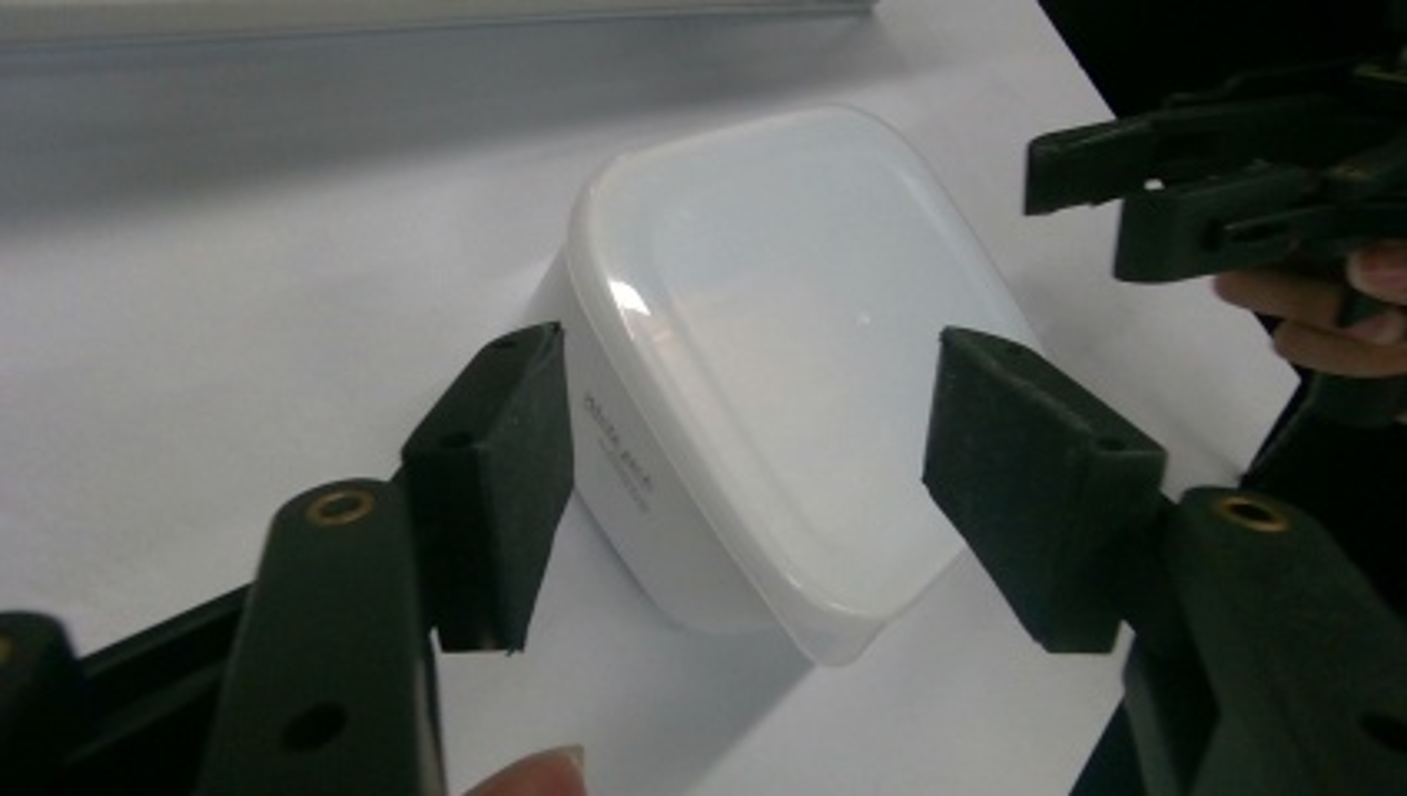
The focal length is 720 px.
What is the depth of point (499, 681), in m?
0.161
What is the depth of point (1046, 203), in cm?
23.4
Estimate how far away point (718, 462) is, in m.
0.136
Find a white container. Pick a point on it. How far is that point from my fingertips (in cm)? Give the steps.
Where the fingertips would meet: pixel (735, 367), depth ≈ 10.8 cm
White container: pixel (774, 260), depth ≈ 16.4 cm
Forward = object depth − fingertip depth = 16.4 − 10.8 = 5.6 cm
Right of the fingertips ≈ 1.1 cm
Down from the fingertips ≈ -2.7 cm
Distance = √(forward² + right² + down²) = √(5.6² + 1.1² + (-2.7)²) = 6.3 cm
